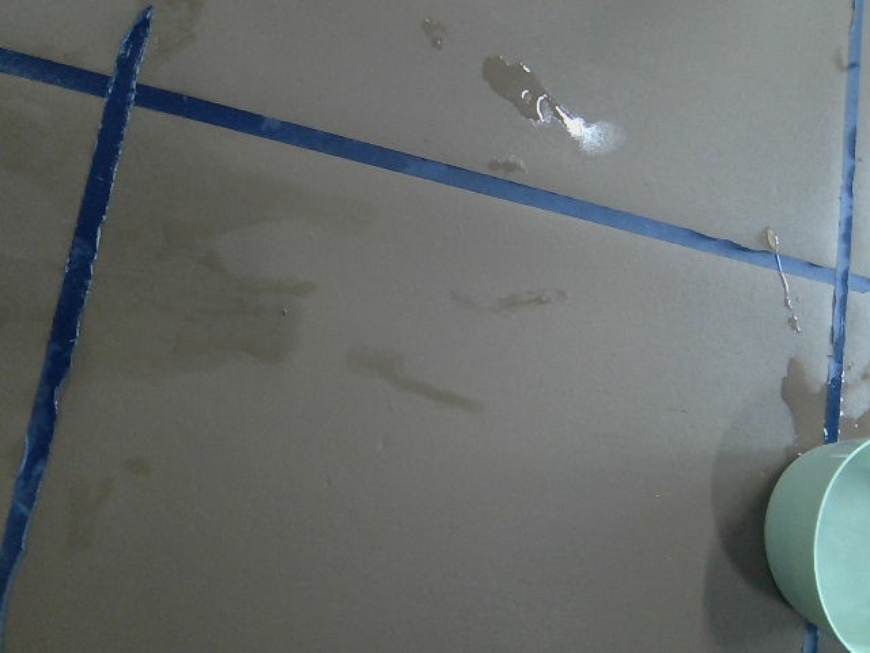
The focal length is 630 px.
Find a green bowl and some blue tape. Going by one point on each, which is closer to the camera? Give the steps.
Green bowl: at (817, 524), depth ≈ 30.1 cm
Blue tape: at (123, 85), depth ≈ 26.9 cm
Comparison: 26.9 < 30.1
Answer: blue tape
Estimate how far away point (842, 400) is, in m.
0.366
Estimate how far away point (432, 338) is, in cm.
29.9
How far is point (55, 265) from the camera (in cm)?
25.6
